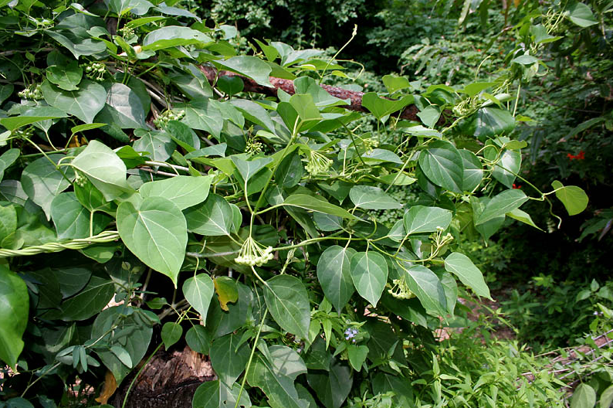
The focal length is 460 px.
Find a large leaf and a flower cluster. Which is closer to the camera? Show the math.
Large leaf: pixel (154, 233), depth ~ 59.1 cm
Flower cluster: pixel (253, 253), depth ~ 70.1 cm
Comparison: 59.1 < 70.1
Closer to the camera: large leaf
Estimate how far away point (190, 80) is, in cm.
85.5
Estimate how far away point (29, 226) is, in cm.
62.1
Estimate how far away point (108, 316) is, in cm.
72.7
